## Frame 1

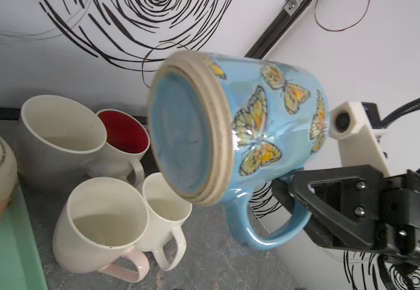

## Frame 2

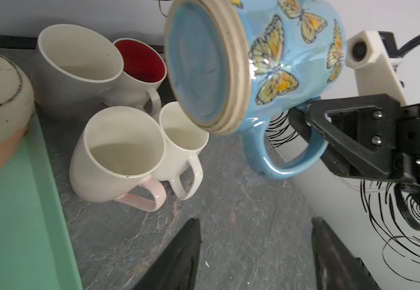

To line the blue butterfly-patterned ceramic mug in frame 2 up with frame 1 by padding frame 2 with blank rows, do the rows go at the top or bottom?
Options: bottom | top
top
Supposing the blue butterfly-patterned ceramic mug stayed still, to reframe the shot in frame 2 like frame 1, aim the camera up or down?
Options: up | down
up
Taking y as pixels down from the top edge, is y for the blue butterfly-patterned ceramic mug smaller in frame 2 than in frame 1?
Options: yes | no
yes
